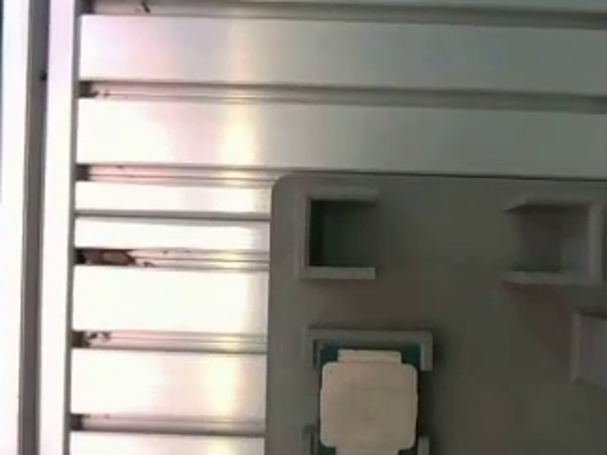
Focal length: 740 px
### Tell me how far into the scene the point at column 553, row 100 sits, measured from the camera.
34.9 cm

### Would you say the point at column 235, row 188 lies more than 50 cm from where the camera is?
no

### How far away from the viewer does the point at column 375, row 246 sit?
34.3 cm

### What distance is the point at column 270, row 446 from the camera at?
34.1 cm

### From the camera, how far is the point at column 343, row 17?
35.4 cm

